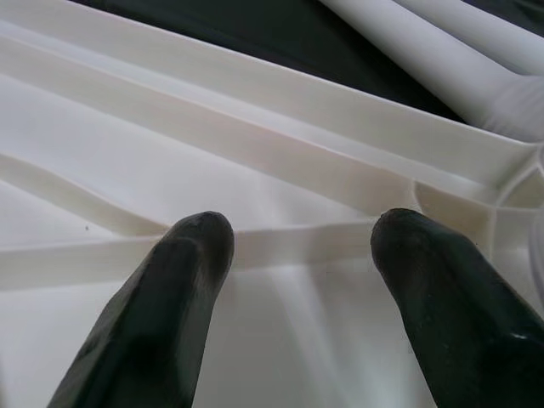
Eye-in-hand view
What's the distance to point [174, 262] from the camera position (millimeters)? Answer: 69 mm
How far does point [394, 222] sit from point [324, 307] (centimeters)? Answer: 4.2 cm
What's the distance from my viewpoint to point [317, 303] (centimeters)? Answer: 11.7 cm
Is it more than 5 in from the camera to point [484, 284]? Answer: nope
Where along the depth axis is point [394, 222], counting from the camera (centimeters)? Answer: 8.9 cm
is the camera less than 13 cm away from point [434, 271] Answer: yep
